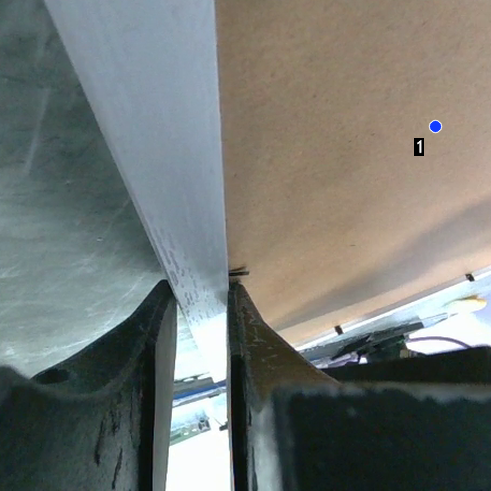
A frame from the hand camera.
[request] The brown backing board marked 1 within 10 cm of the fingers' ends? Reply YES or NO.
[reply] YES.
